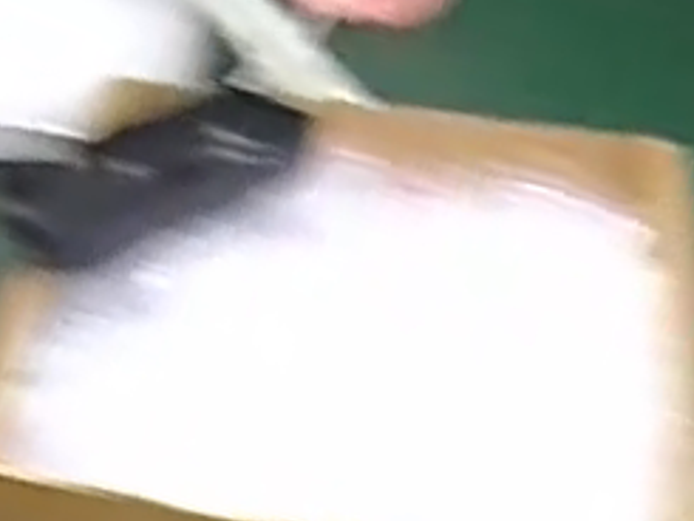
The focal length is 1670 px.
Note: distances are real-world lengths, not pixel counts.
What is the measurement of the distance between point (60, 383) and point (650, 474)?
175 millimetres

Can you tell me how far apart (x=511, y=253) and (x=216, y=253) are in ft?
0.316

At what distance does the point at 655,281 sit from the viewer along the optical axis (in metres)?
0.550

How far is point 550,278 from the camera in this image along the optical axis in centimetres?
54.8

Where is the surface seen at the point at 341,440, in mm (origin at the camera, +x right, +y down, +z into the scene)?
(-2, 54, 506)

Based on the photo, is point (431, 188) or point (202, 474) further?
point (431, 188)

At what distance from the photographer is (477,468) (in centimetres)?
50.7

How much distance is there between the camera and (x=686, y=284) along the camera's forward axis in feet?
1.813

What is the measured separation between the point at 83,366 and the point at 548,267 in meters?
0.156

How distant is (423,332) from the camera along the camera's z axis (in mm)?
533

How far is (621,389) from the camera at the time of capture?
524 mm

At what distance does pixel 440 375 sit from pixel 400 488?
4.3 cm

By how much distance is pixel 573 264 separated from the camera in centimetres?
55.2

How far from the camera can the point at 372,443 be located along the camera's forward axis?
508 mm

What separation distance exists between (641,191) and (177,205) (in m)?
0.157

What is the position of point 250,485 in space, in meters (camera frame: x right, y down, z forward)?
(-0.028, 0.066, 0.487)

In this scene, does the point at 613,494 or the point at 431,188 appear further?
the point at 431,188

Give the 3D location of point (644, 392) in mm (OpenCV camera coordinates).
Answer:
(90, 40, 524)

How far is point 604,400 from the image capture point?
0.522 metres
